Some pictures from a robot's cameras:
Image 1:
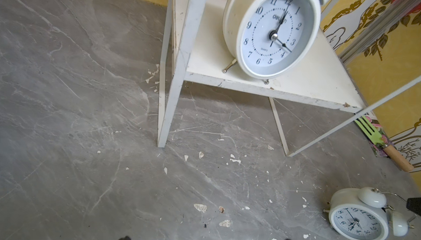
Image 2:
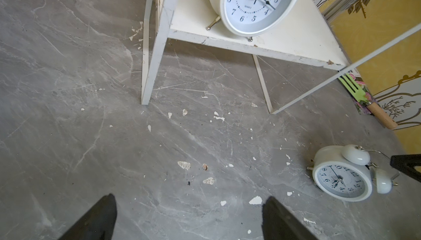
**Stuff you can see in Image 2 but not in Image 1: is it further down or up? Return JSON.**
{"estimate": "down"}

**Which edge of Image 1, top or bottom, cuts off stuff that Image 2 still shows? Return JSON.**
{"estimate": "bottom"}

